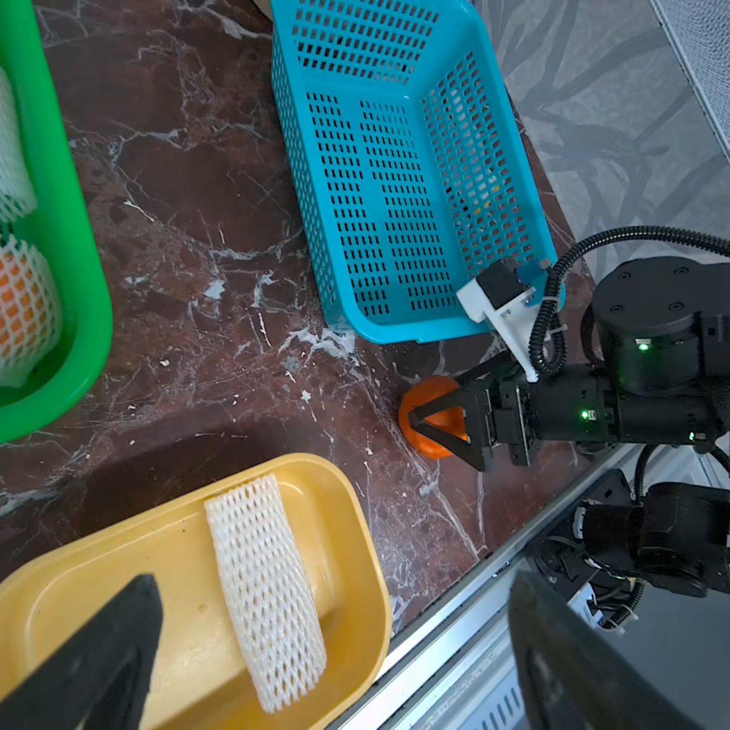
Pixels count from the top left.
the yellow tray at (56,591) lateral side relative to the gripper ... left
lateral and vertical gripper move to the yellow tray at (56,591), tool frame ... left 18.2 cm and down 16.1 cm
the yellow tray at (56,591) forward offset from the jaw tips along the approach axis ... 11.6 cm
